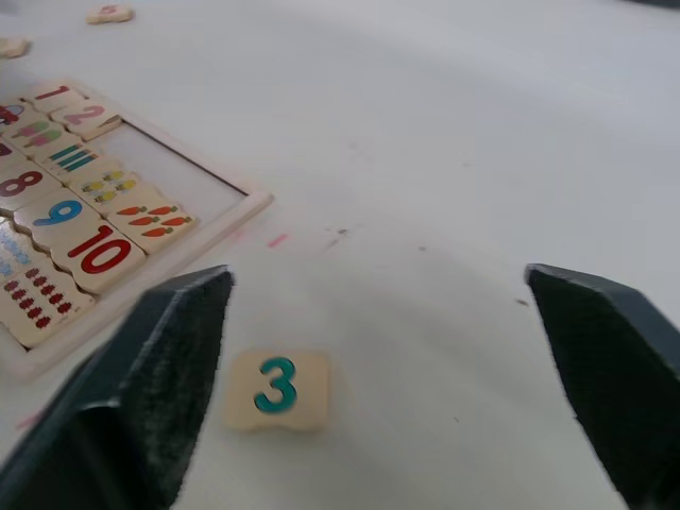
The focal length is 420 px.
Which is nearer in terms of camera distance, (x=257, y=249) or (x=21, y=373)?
(x=21, y=373)

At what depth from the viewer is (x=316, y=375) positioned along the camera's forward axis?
151 mm

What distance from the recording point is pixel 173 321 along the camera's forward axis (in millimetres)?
68

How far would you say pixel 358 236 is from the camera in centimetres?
19.8

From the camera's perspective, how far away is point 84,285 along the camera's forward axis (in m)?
0.170

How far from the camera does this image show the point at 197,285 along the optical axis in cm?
8.1

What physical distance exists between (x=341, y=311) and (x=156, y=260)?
0.085 m

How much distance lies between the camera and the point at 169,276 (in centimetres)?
18.0

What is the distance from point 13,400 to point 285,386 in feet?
0.311

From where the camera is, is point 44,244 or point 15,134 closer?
point 44,244

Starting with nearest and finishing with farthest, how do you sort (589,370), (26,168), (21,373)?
(589,370)
(21,373)
(26,168)

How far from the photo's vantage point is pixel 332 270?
185mm

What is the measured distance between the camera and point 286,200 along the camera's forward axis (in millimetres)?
215

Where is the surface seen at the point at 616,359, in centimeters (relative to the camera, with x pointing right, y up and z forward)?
(4.6, -1.8, 6.9)

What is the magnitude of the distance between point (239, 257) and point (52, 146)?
0.141 meters

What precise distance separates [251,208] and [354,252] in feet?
0.189

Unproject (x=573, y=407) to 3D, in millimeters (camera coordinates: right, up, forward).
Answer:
(46, -31, 82)

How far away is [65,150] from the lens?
23.2 cm

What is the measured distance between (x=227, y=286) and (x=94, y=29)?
1.226ft

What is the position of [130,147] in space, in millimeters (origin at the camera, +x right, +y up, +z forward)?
(-122, 61, 239)

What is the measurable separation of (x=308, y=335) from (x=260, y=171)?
0.351 feet

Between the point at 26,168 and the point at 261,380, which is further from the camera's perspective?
the point at 26,168

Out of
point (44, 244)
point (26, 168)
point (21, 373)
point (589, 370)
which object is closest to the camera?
point (589, 370)
